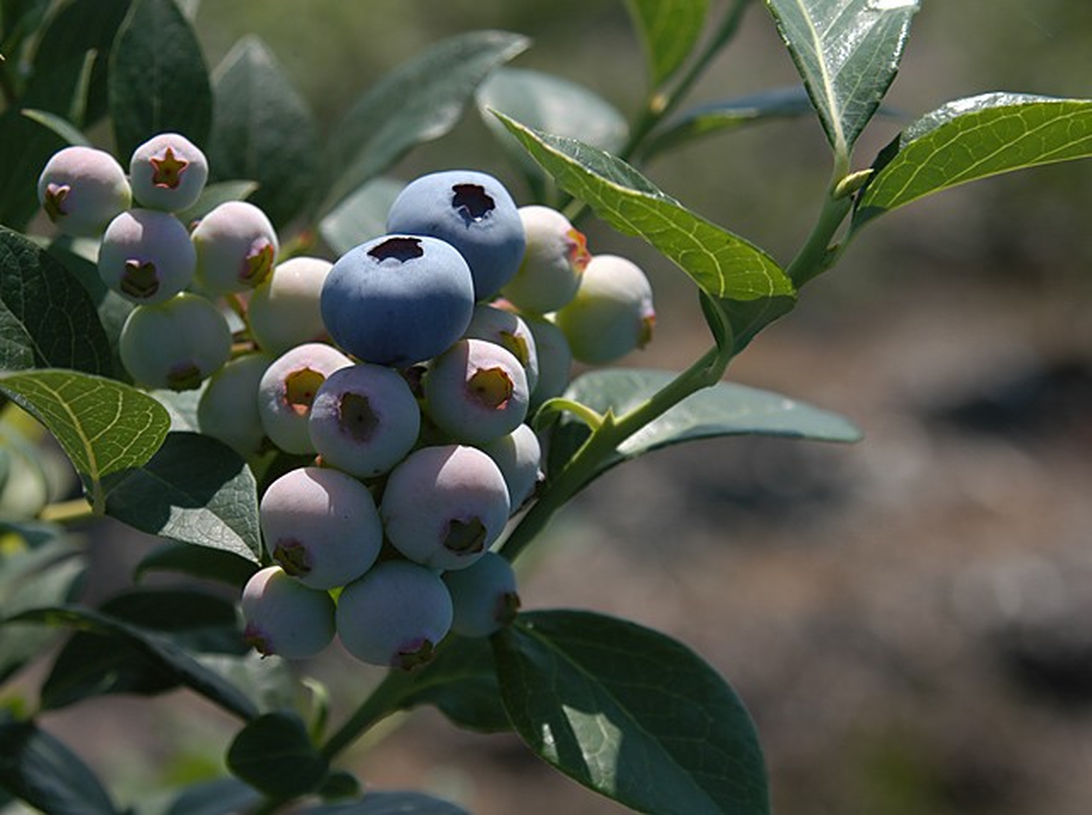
Prompt: For this image, determine the depth of the green unripe fruit at (321, 525). Report lengths in meters.
Response: 0.216 metres.

Prompt: For a two-finger grasp, how wide is the green unripe fruit at (321, 525), in meters?
Response: 0.013 metres.

Prompt: How wide do my fingers need to spread to hold the cluster of small berries at (362, 379), in meters?
Response: 0.051 metres.

